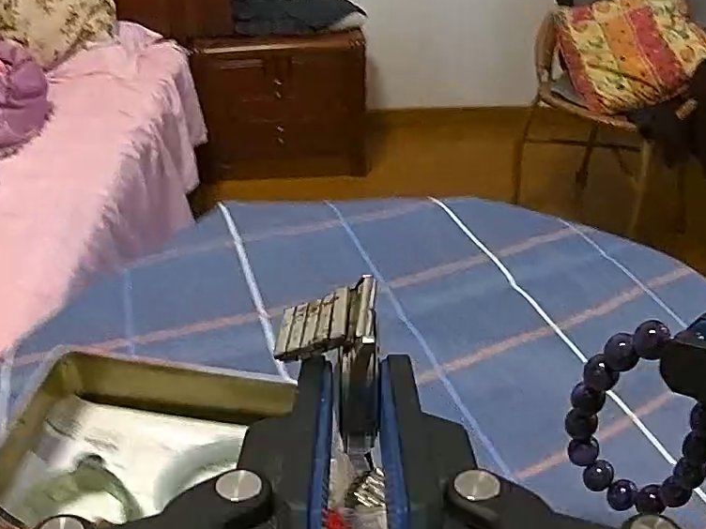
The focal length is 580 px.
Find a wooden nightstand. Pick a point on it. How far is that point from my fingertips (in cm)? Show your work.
Where the fingertips would meet: at (348, 375), depth ≈ 13.1 cm
Wooden nightstand: at (283, 103), depth ≈ 173.8 cm
Forward = object depth − fingertip depth = 173.8 − 13.1 = 160.7 cm
Right of the fingertips ≈ -19.9 cm
Down from the fingertips ≈ -40.6 cm
Total distance = √(forward² + right² + down²) = √(160.7² + (-19.9)² + (-40.6)²) = 166.9 cm
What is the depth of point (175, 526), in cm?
6.8
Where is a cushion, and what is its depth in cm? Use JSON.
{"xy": [53, 7], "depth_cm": 144.1}
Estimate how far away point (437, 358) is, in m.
0.36
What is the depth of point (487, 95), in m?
2.24
